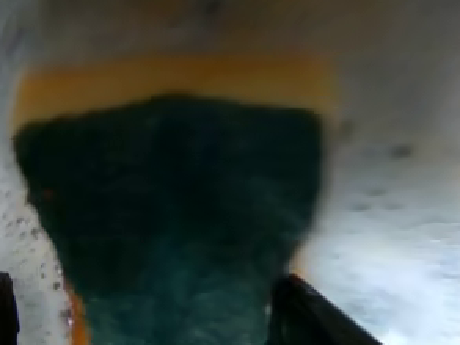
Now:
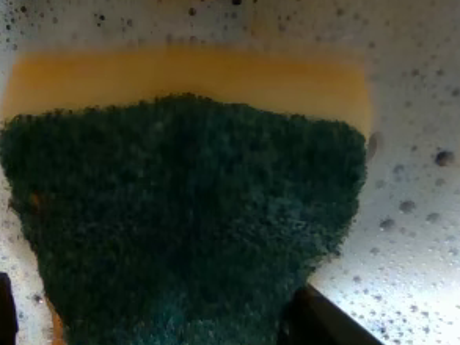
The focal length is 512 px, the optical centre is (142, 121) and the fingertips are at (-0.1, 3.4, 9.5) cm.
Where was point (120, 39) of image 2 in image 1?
[108, 55]
